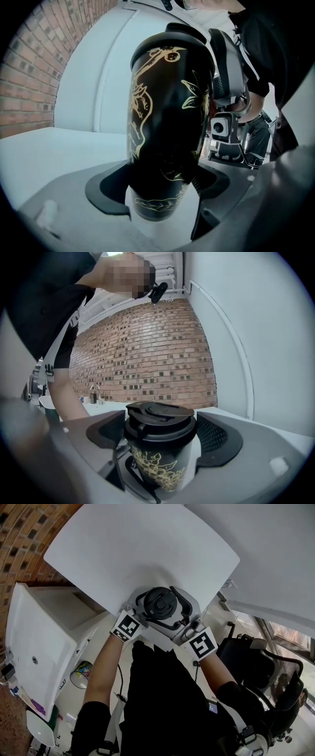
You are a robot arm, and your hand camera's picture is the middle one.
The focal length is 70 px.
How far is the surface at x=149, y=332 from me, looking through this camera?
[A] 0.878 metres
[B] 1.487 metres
A

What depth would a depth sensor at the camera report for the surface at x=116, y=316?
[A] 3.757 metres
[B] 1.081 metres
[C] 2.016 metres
B

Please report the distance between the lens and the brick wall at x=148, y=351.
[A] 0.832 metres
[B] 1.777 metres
A

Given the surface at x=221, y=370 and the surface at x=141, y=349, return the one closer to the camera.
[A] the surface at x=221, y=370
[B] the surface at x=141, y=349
A

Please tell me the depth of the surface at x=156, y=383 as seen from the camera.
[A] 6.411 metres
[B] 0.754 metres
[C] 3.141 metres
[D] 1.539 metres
B

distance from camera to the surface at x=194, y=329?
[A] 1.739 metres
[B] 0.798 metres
B

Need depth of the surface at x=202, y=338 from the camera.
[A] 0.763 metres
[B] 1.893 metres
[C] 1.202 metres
A

